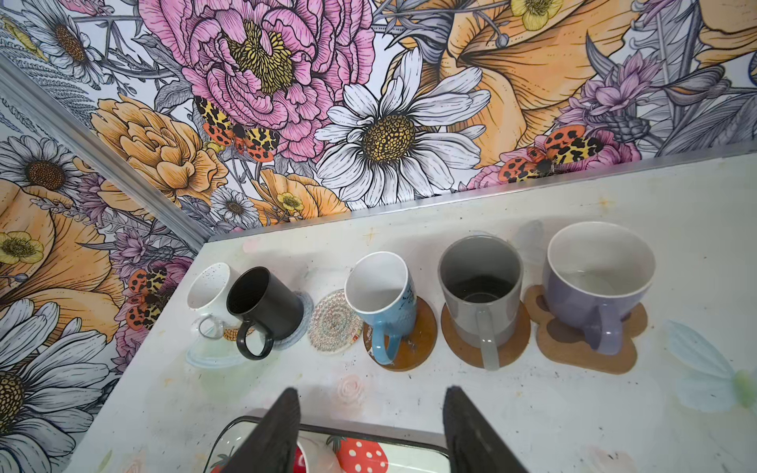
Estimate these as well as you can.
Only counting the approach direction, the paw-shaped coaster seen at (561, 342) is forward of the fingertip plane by 16.7cm.
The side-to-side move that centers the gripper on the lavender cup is 21.6cm right.
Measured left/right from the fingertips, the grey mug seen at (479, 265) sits 13.5cm right.
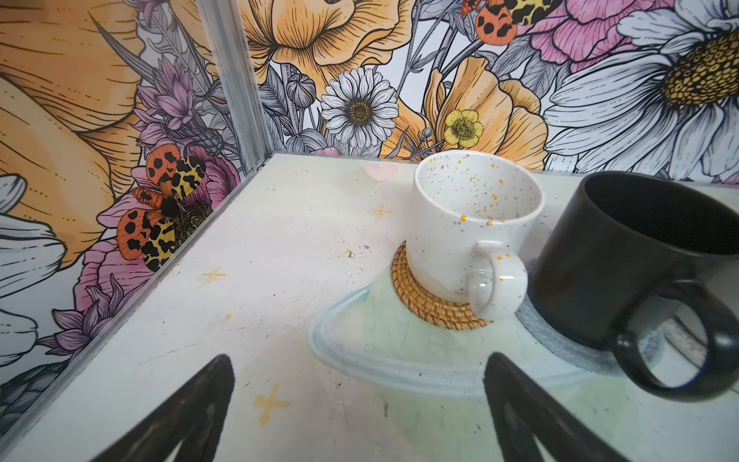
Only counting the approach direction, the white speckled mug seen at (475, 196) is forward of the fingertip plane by 15.8cm.
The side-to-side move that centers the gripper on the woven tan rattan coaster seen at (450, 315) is 7.7cm right.
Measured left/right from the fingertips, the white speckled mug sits 10.8cm right.
